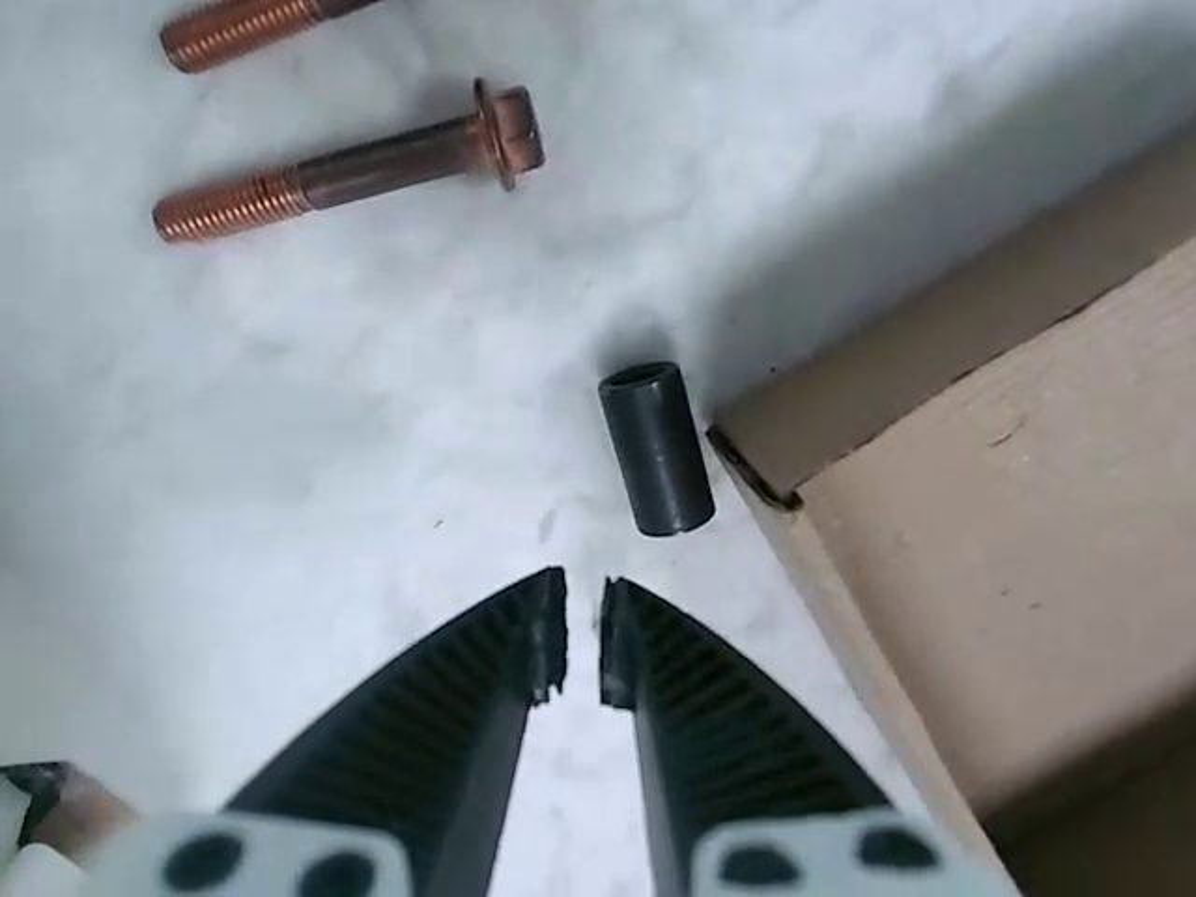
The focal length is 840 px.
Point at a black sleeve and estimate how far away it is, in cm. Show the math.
Location: (654, 451)
Edges: (635, 365), (679, 533)
Apparent span = sqrt((679 - 635)^2 + (533 - 365)^2) = 174 px
Physical span ≈ 3.6 cm
Depth = focal length * physical span / apparent span = 840 * 3.6 / 174 = 17.4 cm
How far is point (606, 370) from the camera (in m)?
0.179
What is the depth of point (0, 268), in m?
0.157
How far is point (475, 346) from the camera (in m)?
0.174
